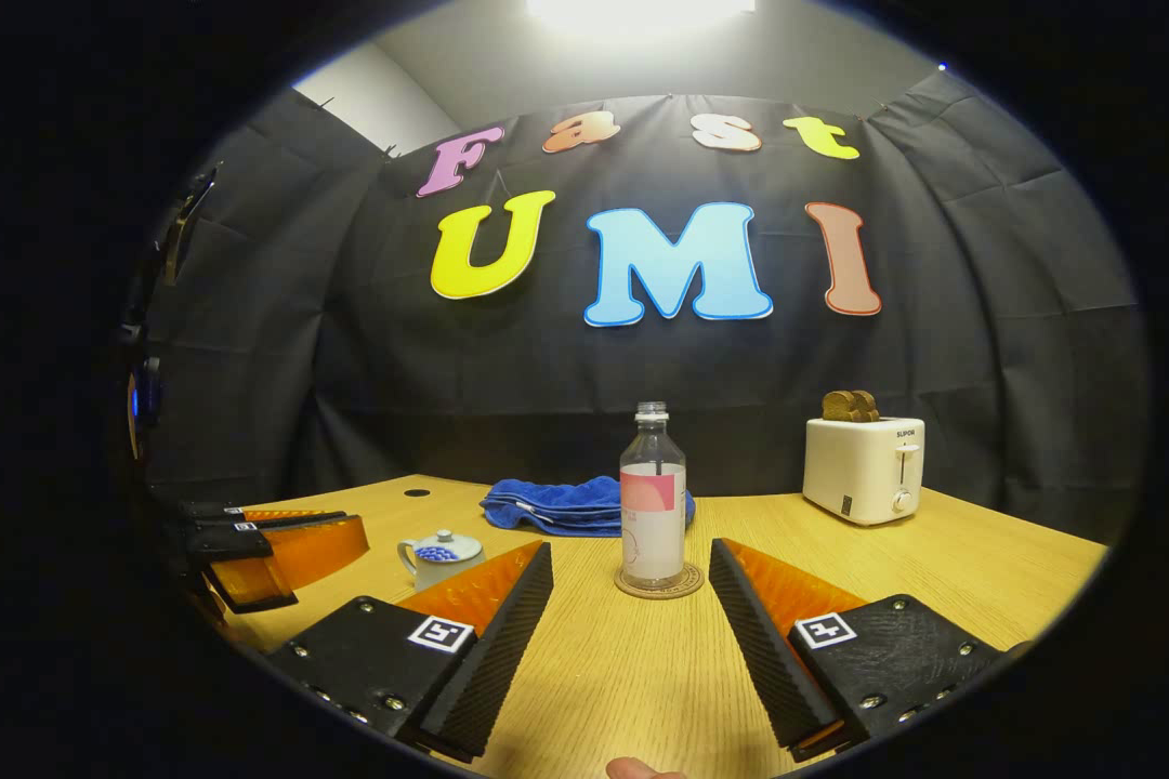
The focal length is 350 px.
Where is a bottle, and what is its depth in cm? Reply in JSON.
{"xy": [654, 461], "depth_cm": 27.8}
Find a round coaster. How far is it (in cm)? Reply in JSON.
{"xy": [678, 591], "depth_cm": 27.0}
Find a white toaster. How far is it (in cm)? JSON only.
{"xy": [866, 456], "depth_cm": 36.6}
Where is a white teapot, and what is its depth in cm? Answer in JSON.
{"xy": [447, 553], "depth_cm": 21.8}
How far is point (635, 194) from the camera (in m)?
0.667
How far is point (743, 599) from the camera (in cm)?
9.5
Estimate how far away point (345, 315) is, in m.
0.791
